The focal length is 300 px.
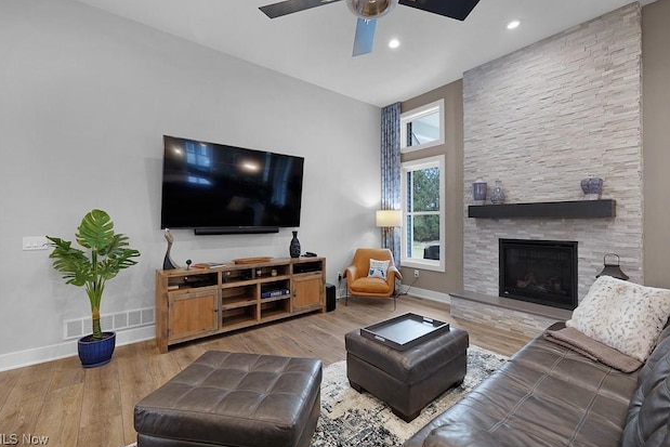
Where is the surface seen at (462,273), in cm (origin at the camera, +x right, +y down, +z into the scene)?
(190, 74, 447)

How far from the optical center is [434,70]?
422 cm

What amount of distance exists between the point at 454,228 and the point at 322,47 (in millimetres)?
3151

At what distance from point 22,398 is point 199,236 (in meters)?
1.92

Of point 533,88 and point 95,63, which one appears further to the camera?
point 533,88

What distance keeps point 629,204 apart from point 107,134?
5.32 metres

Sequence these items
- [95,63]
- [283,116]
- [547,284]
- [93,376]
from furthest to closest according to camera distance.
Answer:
1. [283,116]
2. [547,284]
3. [95,63]
4. [93,376]

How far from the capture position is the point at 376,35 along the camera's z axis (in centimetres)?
336

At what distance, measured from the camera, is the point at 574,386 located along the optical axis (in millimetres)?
1545

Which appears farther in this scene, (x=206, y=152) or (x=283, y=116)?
(x=283, y=116)

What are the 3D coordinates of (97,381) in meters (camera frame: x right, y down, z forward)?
(-1.90, 1.27, 2.41)

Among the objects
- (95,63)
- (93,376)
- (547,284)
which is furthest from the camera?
(547,284)

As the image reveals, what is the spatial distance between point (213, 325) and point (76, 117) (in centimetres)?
246

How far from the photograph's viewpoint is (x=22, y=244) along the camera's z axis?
2.66 metres

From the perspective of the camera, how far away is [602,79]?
10.4 feet

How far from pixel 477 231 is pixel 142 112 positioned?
4412 millimetres

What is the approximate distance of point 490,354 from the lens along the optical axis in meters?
2.83

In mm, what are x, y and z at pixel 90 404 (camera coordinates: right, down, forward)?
(-1723, 1272, 2115)

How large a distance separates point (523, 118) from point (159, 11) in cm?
430

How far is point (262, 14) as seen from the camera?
3051 millimetres

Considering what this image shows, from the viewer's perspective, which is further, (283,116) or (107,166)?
(283,116)

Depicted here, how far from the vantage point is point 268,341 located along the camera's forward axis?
10.6ft

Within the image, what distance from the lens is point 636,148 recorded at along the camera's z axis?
2.97 m
